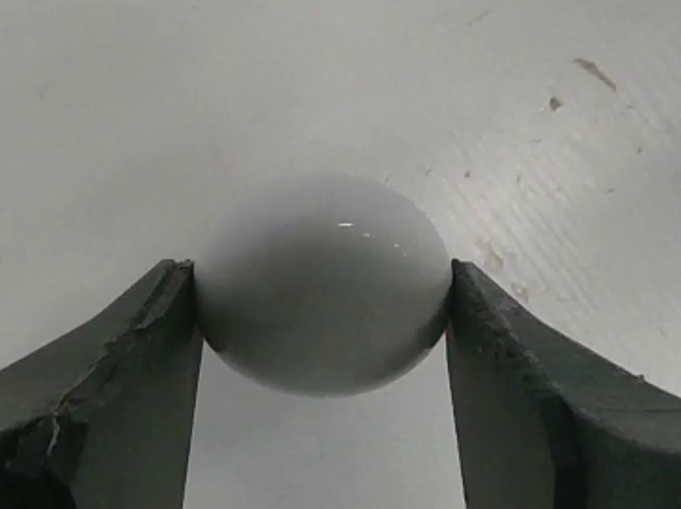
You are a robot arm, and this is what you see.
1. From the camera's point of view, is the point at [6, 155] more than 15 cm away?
yes
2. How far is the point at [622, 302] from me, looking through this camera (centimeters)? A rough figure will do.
~23 cm
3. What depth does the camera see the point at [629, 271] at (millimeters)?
~227 mm
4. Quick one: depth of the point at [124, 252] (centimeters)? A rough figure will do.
~24 cm
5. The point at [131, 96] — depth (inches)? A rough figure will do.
~9 in
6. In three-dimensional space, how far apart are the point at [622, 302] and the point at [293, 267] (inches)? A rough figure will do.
~5 in
